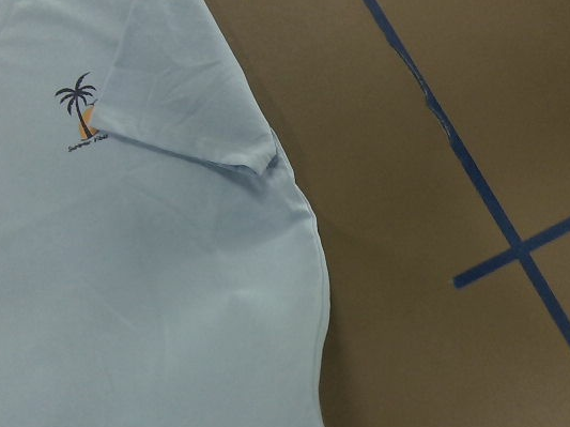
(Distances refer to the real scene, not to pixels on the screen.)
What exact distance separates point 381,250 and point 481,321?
95 mm

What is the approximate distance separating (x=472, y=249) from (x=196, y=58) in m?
0.297

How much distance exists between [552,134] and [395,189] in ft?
0.446

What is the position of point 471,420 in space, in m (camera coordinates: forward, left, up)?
(0.382, -0.143, -0.159)

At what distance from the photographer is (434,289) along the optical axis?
1.314ft

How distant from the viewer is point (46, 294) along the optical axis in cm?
44.0

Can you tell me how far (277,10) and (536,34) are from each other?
228 mm

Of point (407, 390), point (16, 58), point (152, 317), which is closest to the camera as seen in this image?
point (407, 390)

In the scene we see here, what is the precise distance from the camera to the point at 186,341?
0.415 metres

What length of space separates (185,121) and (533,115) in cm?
30.0

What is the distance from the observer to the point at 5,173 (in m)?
0.465

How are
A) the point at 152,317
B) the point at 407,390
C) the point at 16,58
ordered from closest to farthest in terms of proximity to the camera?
the point at 407,390, the point at 152,317, the point at 16,58

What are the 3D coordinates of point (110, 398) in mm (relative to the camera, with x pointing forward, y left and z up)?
(417, 147, -156)

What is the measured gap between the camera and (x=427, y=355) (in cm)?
39.3

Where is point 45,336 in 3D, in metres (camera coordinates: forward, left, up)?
(0.434, 0.210, -0.108)

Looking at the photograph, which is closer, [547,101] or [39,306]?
[547,101]

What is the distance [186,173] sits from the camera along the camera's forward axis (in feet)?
1.449

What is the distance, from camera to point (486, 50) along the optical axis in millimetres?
426

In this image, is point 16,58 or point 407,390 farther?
point 16,58

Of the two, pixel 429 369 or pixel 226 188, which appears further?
pixel 226 188

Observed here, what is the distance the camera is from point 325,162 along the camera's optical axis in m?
0.429

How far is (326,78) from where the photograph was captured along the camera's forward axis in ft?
1.446

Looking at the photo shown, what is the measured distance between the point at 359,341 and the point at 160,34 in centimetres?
33.3
